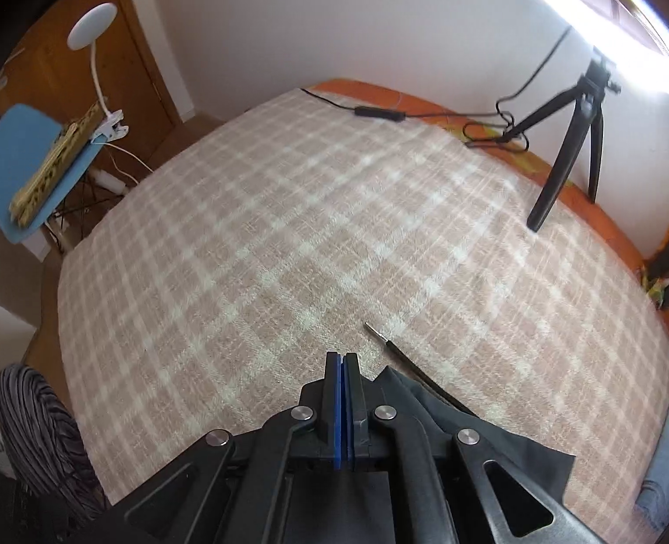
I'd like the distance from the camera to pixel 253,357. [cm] Somewhere near 17.2cm.
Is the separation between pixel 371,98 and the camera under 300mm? nope
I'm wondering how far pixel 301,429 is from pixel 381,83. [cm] Around 49.7cm.
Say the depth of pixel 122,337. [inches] About 7.5in.
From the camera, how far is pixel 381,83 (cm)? Maybe 38.3cm.
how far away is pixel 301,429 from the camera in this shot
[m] Depth: 0.069m.
